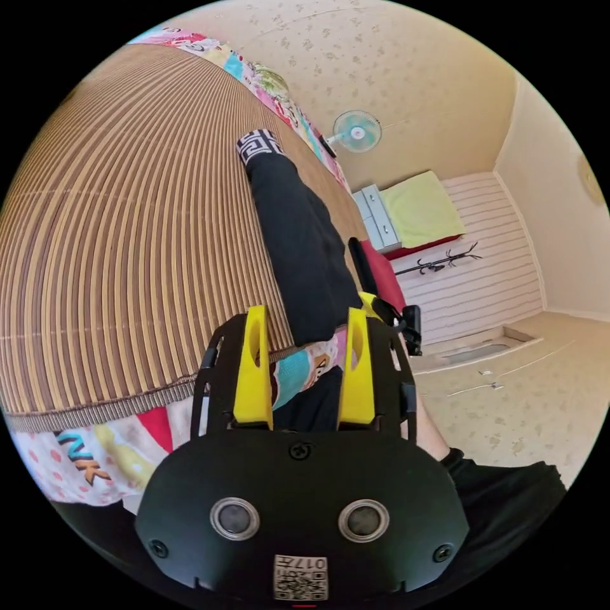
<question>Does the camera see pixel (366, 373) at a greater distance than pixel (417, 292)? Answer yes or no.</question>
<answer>No</answer>
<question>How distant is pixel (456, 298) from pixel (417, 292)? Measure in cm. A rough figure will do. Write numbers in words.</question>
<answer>Sixty centimetres</answer>
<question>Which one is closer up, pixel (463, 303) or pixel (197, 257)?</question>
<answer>Pixel (197, 257)</answer>
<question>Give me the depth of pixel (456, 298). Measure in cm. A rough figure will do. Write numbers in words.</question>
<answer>Two hundred centimetres</answer>
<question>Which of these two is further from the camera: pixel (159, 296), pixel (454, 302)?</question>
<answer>Pixel (454, 302)</answer>
